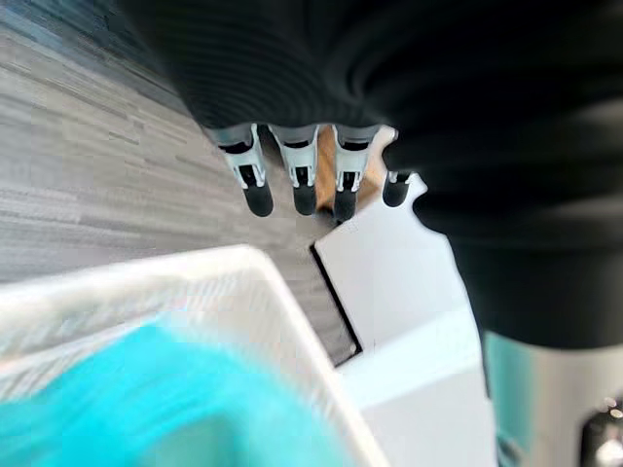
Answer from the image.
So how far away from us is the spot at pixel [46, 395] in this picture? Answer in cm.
Roughly 18 centimeters.
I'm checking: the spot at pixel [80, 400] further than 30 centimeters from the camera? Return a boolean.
False
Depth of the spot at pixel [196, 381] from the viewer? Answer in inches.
That's 9 inches.
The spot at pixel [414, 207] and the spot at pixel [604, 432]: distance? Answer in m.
About 0.07 meters, straight-line.
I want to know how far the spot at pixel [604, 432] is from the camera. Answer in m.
It's about 0.07 meters away.
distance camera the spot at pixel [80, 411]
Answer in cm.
Its depth is about 18 centimeters.
